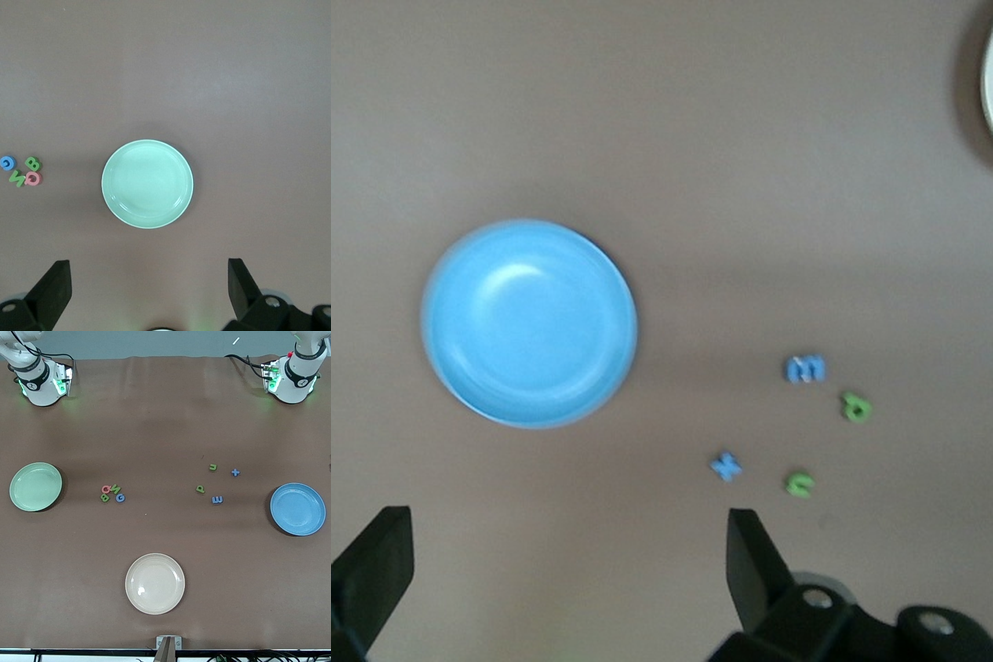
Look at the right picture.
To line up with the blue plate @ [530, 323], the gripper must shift left.
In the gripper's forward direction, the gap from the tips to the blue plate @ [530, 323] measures 37.1 centimeters.
